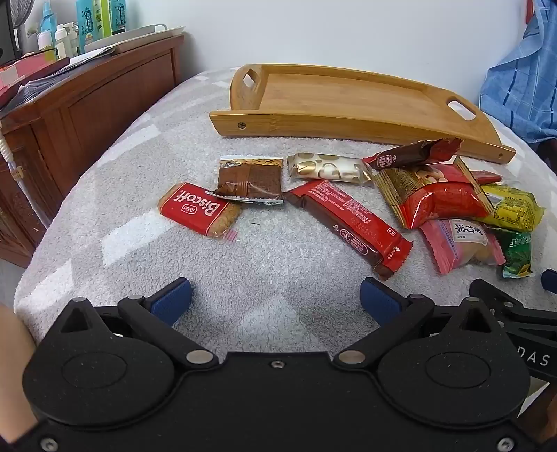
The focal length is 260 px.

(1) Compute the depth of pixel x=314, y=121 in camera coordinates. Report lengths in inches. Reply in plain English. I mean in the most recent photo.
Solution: I'd say 9.1in.
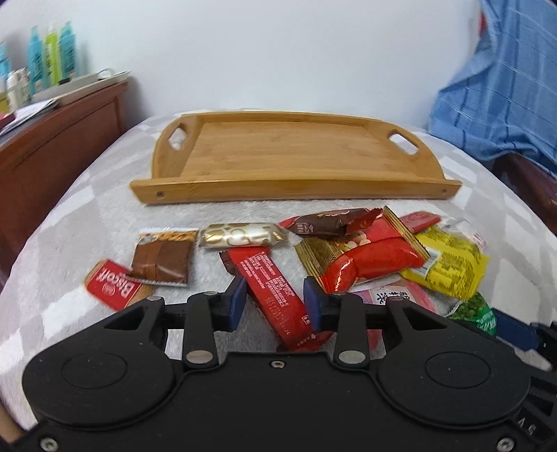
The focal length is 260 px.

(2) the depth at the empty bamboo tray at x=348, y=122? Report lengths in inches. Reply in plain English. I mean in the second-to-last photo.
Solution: About 9.0in from the camera.
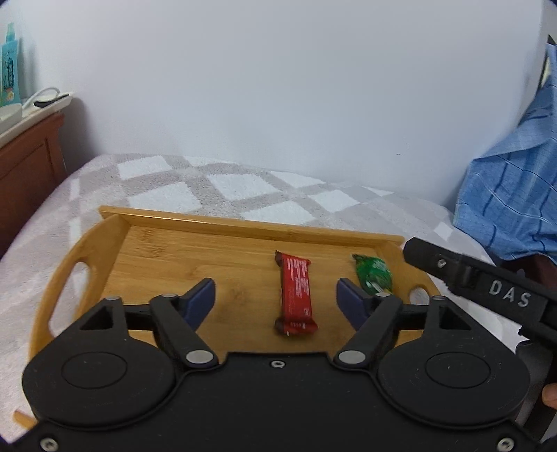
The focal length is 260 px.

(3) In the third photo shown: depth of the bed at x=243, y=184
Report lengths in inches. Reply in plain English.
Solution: 16.3in, roughly.
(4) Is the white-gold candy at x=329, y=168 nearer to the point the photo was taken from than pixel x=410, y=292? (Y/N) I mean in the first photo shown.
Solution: N.
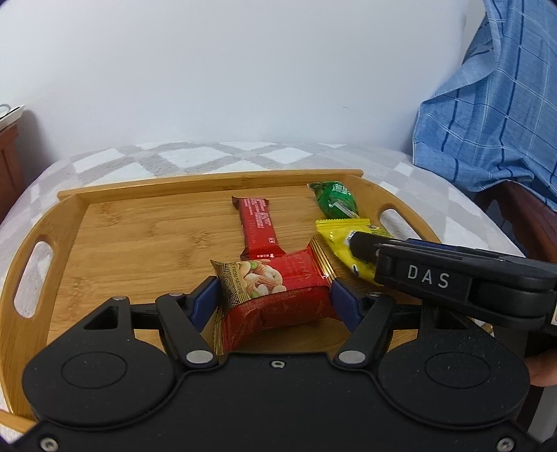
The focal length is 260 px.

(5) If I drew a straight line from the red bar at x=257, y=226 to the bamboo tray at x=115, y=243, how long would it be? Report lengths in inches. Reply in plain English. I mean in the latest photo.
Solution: About 5.1in, straight-line.
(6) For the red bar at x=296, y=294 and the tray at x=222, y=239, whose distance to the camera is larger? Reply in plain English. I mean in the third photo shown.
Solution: The tray, by depth.
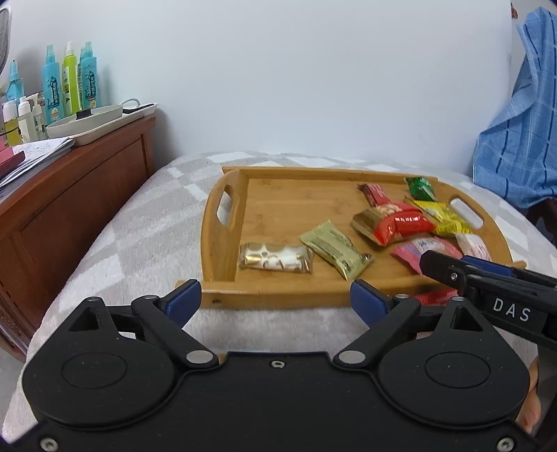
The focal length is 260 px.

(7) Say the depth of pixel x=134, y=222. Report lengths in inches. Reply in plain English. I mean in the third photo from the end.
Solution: Approximately 10.3in.
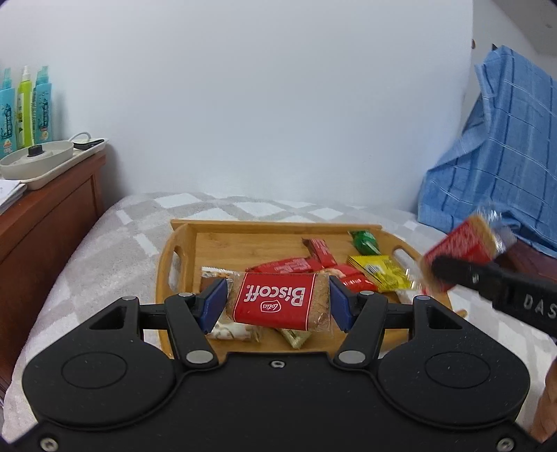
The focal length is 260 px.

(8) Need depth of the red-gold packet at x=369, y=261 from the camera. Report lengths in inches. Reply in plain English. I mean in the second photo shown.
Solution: Maybe 6.6in.
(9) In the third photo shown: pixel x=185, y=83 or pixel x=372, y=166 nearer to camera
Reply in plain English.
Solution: The closer one is pixel x=185, y=83.
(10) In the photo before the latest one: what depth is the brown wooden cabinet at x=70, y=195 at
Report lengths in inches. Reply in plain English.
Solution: About 10.7in from the camera.
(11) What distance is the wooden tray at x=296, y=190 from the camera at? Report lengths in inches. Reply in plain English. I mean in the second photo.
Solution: Depth: 9.8in.
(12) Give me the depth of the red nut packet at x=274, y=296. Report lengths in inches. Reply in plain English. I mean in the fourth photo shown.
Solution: The red nut packet at x=274, y=296 sits about 5.1in away.
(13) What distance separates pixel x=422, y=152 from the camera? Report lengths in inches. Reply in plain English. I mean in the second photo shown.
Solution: Approximately 12.6in.
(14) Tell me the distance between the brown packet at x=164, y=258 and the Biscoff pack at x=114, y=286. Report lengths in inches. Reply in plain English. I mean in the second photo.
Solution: ~1.9in
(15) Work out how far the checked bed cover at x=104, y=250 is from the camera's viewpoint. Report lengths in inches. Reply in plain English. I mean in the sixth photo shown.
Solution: Close to 13.4in.
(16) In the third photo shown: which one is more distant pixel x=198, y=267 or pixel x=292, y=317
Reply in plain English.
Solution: Pixel x=198, y=267 is the farther one.
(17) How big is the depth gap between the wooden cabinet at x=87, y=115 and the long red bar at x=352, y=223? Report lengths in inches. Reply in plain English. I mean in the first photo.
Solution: 4.6in more distance.
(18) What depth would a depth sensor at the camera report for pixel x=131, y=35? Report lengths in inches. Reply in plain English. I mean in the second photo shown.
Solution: Maybe 18.9in.
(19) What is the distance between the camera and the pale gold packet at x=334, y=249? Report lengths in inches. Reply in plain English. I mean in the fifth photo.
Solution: Close to 9.3in.
